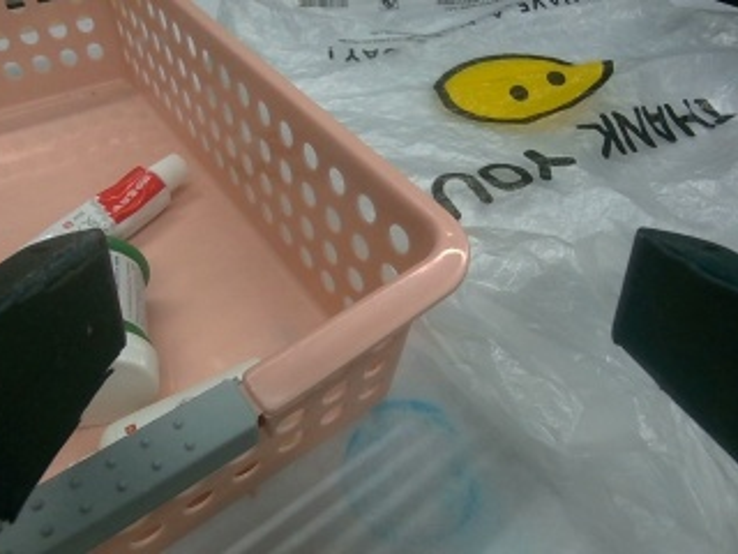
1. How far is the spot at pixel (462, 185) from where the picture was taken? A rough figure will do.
Somewhere near 27 cm.
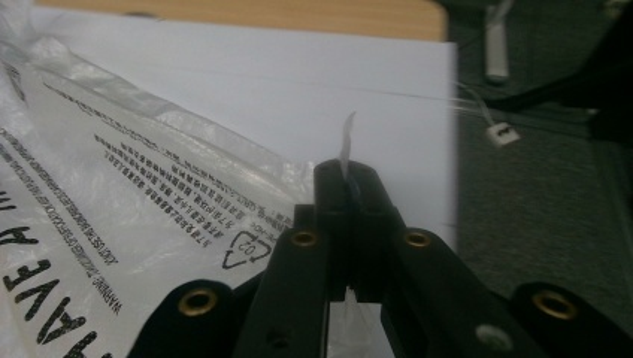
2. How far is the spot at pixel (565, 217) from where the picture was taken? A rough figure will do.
Somewhere near 88 cm.
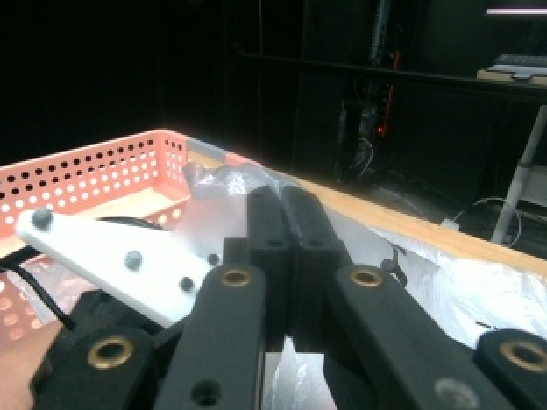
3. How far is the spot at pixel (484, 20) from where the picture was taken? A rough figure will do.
Somewhere near 172 cm.
